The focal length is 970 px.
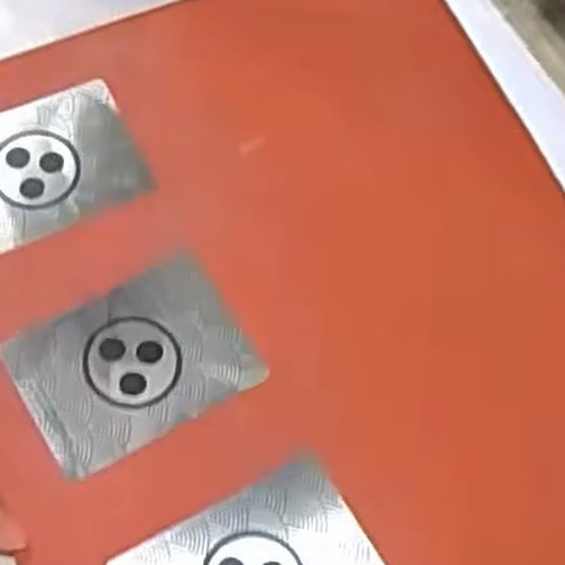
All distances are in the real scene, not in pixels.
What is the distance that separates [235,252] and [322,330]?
4.7cm

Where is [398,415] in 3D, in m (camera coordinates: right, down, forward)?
(0.045, 0.053, 0.394)

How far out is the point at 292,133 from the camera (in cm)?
42.3

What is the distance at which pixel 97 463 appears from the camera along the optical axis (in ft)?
1.153

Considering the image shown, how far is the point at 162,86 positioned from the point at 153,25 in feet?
0.121

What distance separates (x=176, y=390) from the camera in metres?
0.369

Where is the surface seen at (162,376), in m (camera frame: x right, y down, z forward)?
(-0.046, 0.036, 0.372)

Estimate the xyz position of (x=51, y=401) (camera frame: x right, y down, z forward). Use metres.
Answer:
(-0.087, 0.045, 0.359)

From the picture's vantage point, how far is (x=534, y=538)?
1.273 ft

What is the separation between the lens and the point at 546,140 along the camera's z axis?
17.62 inches

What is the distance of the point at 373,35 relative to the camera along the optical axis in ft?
1.453

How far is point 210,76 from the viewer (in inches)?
17.02

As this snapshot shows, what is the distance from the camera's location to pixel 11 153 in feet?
1.336

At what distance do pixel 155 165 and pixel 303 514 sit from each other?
0.529 ft

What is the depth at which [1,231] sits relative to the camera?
1.289 feet
